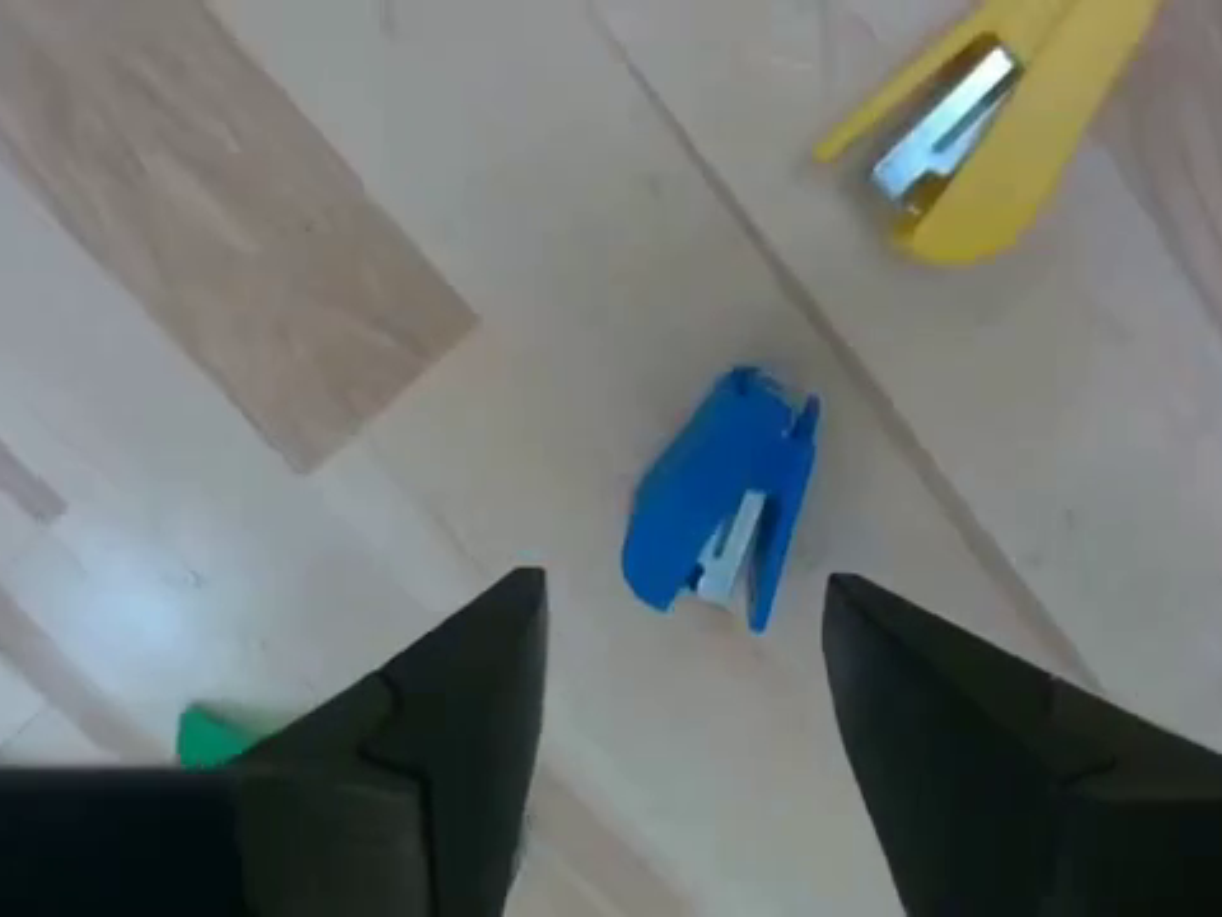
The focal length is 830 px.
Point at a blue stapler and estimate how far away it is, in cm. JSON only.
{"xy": [724, 485], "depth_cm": 12.7}
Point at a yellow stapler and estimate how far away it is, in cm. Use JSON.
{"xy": [1011, 80], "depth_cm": 10.3}
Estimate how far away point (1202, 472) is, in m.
0.132
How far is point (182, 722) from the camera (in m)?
0.177
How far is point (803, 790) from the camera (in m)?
0.165
